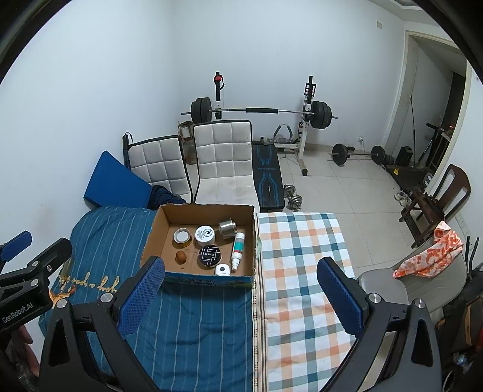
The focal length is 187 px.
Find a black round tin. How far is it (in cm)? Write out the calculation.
Location: (210, 255)
Edges: (204, 266), (215, 245)
Apparent span = √((215 - 204)² + (266 - 245)²) = 24 px
Actual span ≈ 7.6 cm
Distance from the camera = focal length × actual span / apparent span = 187 × 7.6 / 24 = 59.2 cm
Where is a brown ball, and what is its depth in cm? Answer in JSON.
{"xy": [180, 256], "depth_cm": 57.3}
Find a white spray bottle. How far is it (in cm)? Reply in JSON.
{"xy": [237, 250], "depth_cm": 58.3}
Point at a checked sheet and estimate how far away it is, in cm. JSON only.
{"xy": [302, 256], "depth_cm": 59.5}
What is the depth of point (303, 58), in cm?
150.8
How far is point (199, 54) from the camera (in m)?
1.502
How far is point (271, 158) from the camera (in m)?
1.926
